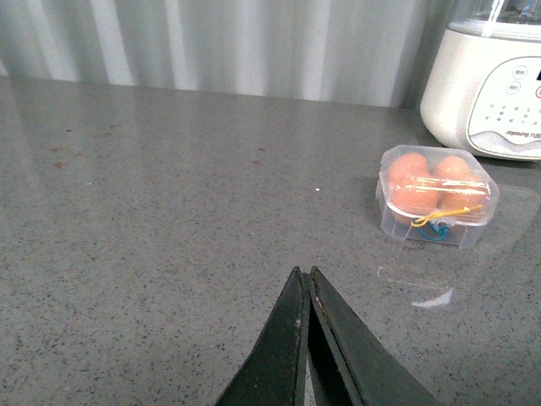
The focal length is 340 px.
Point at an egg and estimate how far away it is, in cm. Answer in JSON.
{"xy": [408, 164], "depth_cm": 34.4}
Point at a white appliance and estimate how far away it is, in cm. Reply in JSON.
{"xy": [482, 97], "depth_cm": 44.2}
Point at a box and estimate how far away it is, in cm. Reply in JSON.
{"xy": [436, 194], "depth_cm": 31.0}
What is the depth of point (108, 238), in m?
0.31
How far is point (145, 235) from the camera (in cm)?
31.8
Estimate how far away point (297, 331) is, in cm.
7.1
